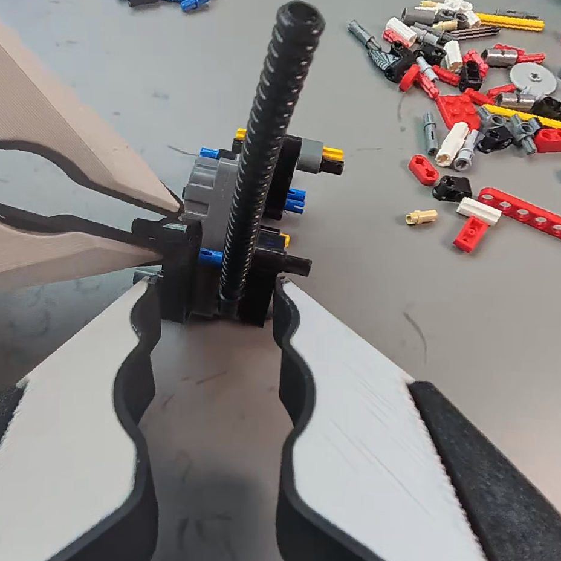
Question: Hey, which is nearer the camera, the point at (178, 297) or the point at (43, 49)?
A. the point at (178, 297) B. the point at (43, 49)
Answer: A

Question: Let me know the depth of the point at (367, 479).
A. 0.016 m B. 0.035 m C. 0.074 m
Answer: C

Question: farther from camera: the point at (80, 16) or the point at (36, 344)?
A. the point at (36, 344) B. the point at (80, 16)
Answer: B

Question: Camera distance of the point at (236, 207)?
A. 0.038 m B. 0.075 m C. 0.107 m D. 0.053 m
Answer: C

